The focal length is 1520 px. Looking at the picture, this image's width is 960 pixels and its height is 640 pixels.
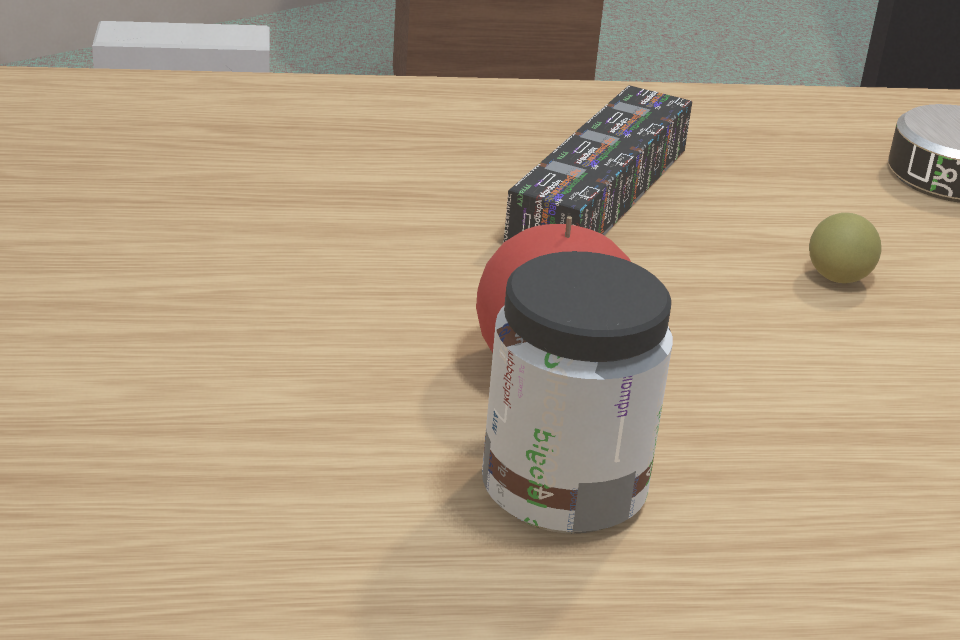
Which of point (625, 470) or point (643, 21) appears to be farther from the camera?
point (643, 21)

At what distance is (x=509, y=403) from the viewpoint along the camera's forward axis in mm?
629

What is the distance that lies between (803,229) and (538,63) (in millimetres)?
1955

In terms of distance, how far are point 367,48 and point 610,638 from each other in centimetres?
271.6

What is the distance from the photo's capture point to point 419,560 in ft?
2.072

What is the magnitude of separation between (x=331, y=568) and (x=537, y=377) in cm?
11.6

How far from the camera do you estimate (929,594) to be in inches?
25.06

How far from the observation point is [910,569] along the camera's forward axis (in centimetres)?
65.0

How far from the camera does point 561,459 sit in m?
0.627

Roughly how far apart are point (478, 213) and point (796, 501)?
0.983 feet

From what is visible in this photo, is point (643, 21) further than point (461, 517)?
Yes

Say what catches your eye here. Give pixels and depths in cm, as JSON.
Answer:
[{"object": "box", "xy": [603, 164], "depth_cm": 88.9}]

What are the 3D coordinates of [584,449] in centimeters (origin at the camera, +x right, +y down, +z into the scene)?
(4.3, 5.3, 62.3)

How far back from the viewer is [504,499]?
0.653m

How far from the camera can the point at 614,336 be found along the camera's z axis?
1.967ft

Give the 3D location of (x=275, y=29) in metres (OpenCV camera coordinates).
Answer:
(-0.439, -0.624, 3.263)

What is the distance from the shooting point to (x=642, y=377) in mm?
614
